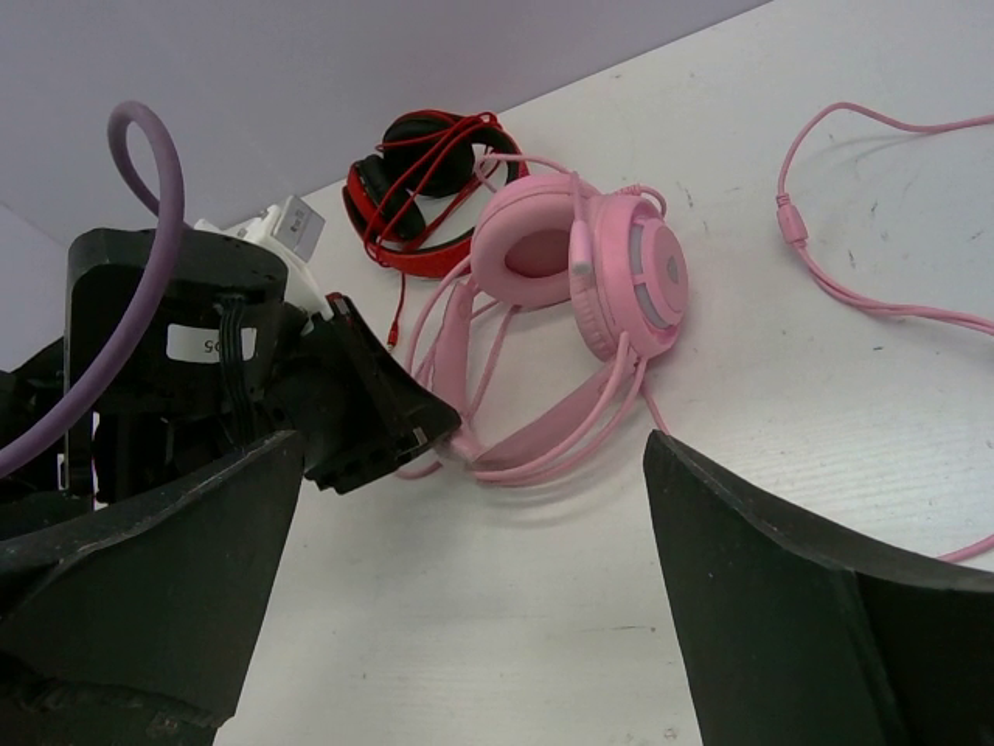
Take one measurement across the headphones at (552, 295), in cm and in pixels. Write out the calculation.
True size ≈ 20.1 cm
Edges: (518, 486), (575, 174)
Apparent size = √((575 − 518)² + (486 − 174)²) = 317 px
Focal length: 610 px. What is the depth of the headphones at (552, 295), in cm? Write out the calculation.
Depth = focal length × true size ÷ apparent size = 610 × 20.1 ÷ 317 = 38.7 cm
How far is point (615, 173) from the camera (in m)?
0.525
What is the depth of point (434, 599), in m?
0.388
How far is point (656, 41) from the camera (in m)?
0.595
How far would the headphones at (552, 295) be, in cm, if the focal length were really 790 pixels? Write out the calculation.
Depth = focal length × true size ÷ apparent size = 790 × 20.1 ÷ 317 = 50.1 cm
